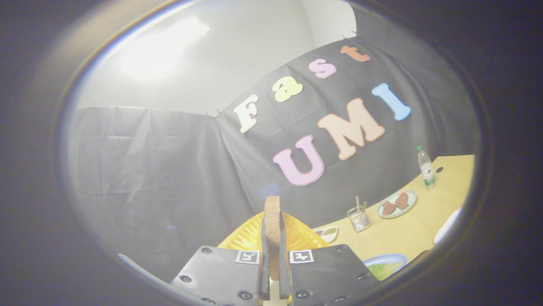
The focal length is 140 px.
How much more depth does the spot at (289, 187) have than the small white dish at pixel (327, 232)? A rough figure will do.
14 inches.

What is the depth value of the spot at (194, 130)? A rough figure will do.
40 inches.

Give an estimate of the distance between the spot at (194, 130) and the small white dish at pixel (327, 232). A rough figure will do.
50 inches.

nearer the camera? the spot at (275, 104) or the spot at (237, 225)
The spot at (237, 225).

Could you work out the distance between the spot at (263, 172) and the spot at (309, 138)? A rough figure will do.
17 inches.

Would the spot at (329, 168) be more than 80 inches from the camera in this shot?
No.

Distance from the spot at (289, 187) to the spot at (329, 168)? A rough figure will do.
13 inches.

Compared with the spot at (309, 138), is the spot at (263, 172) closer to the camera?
No.

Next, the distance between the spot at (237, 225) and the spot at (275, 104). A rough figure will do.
41 inches.

